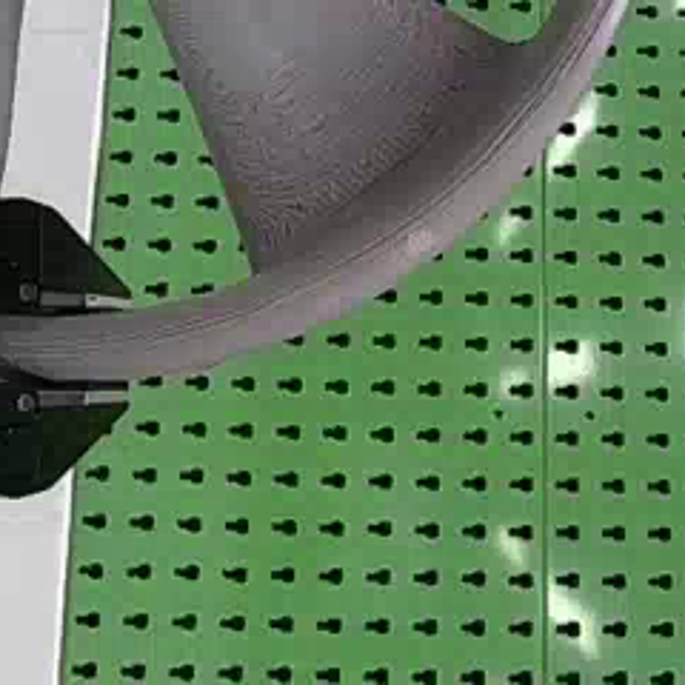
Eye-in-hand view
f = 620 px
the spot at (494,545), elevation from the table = 0 inches
